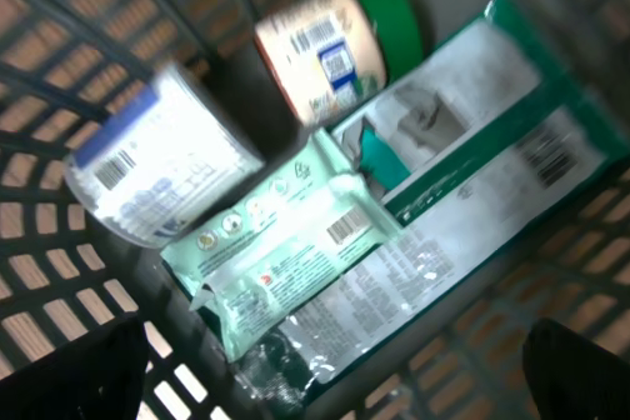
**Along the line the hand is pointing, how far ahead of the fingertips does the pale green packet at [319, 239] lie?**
Estimated 14.3 centimetres.

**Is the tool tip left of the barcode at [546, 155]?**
yes

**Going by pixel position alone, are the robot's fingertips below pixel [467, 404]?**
No.

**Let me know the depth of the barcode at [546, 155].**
Roughly 26.8 centimetres from the viewpoint.

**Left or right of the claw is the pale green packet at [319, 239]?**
Looks like left.

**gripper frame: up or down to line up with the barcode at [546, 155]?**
It's down in the gripper's frame.

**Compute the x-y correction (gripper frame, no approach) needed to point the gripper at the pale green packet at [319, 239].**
It's 1.2 centimetres left and 6.3 centimetres down.

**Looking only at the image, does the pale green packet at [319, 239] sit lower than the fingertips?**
No.

